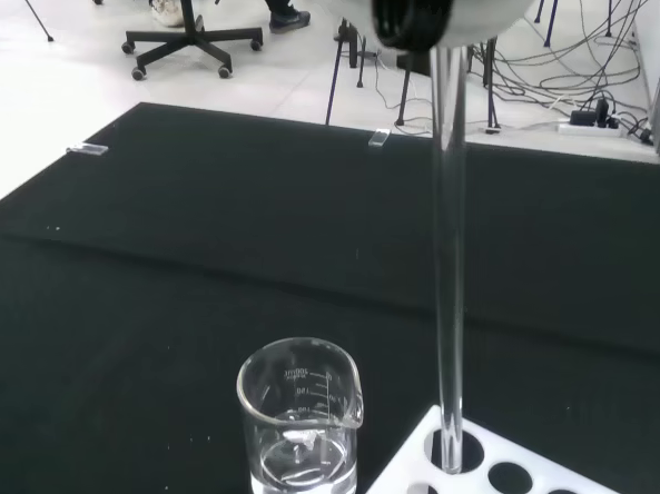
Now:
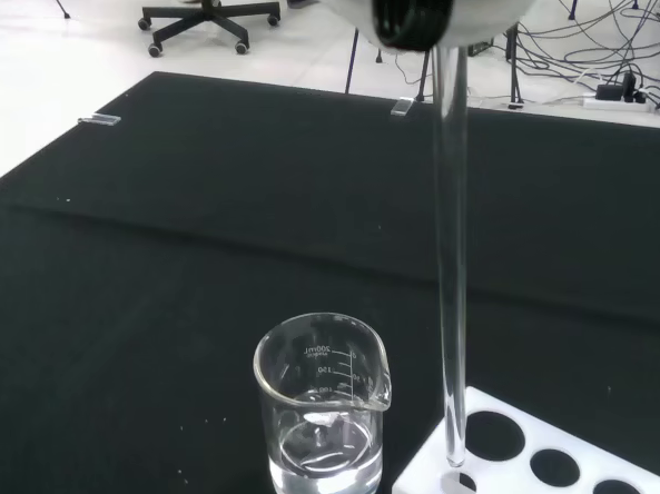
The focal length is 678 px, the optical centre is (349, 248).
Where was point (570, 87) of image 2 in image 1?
[545, 112]
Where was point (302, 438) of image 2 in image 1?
[282, 455]
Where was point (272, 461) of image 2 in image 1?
[253, 476]
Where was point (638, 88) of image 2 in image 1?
[610, 114]
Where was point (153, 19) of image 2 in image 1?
[136, 43]
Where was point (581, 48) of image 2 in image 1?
[556, 75]
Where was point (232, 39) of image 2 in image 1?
[215, 63]
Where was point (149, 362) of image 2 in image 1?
[137, 384]
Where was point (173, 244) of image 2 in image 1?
[159, 271]
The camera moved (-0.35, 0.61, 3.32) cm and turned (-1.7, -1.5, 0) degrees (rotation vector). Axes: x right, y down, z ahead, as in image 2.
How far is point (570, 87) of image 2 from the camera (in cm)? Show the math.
In image 1: (545, 112)
Lens distortion: small
Without the rotation = (545, 112) rotated by (1.7, 1.5, 0) degrees = (566, 90)
Shift in x = 566 - 570 = -4 px, too small to triangulate
Depth ≈ 268.6 cm
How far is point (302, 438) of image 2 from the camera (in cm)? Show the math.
In image 1: (282, 455)
Lens distortion: small
Without the rotation = (282, 455) rotated by (1.7, 1.5, 0) degrees = (300, 433)
Shift in y = 433 - 438 = -5 px, too small to triangulate
Depth ≈ 34.7 cm
